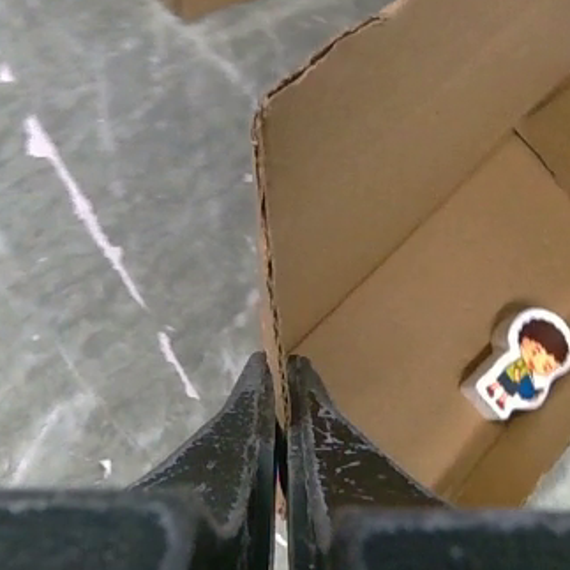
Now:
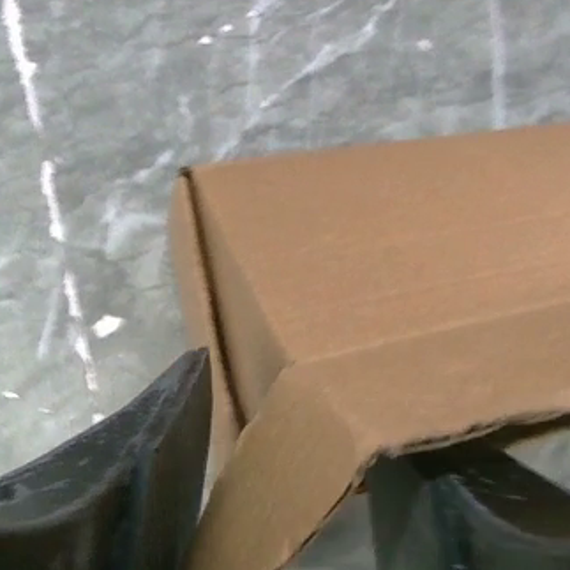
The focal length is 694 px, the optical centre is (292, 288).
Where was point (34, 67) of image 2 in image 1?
[119, 251]
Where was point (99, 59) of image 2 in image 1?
[169, 224]
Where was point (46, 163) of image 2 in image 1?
[161, 334]
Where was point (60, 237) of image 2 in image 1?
[196, 395]
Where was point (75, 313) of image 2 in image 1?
hidden
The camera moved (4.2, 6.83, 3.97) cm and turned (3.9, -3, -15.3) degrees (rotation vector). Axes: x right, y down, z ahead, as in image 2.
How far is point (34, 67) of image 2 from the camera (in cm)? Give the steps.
In image 1: (119, 251)
Lens distortion: small
Without the rotation = (119, 251) rotated by (-3.9, 3, 15.3) degrees = (167, 259)
Disparity in y = 259 - 67 = 192 px
Pixels from centre = 259 - 288 = -29 px
Depth = (focal length * move down - pixels from centre * move ahead) / disparity = (694 * 6.83 - (-29) * 3.97) / 192 = (4740.02 - (-115.13)) / 192 = 4855.15 / 192 = 25.3 cm
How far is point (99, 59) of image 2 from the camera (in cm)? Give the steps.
In image 1: (169, 224)
Lens distortion: small
Without the rotation = (169, 224) rotated by (-3.9, 3, 15.3) degrees = (221, 246)
Disparity in y = 246 - 59 = 187 px
Pixels from centre = 246 - 288 = -42 px
Depth = (focal length * move down - pixels from centre * move ahead) / disparity = (694 * 6.83 - (-42) * 3.97) / 187 = (4740.02 - (-166.74)) / 187 = 4906.76 / 187 = 26.2 cm
